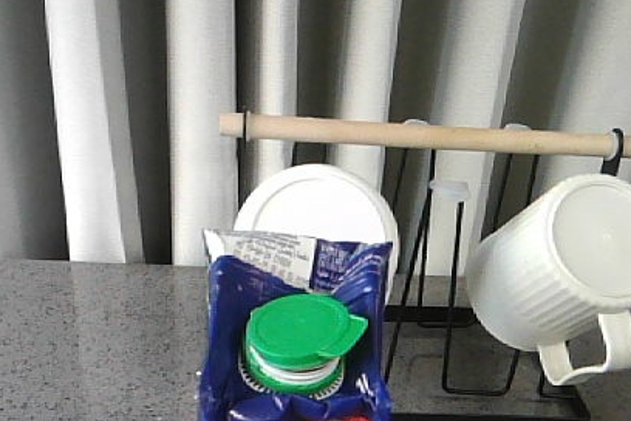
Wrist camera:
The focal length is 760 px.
1. Determine which object is narrower in real life: the cup @ column 582, row 256 or the round green cap @ column 300, row 332.
the round green cap
2. In the picture, is the round green cap @ column 300, row 332 further left or further right than the cup @ column 582, row 256?
left
3. Moving the cup @ column 582, row 256 so it sits at the round green cap @ column 300, row 332: farther from the camera, or closer to the camera?
closer
4. Looking at the frame, which way is the round green cap @ column 300, row 332 from the cup @ column 582, row 256, up or down?
down
